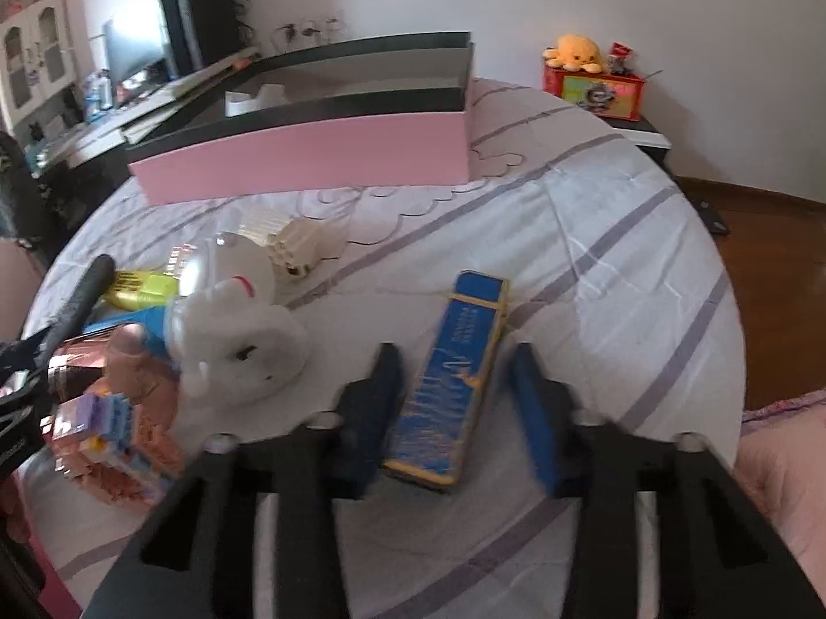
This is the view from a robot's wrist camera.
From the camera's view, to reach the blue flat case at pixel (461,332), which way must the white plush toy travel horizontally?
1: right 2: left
1
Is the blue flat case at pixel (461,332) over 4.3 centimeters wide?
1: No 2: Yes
1
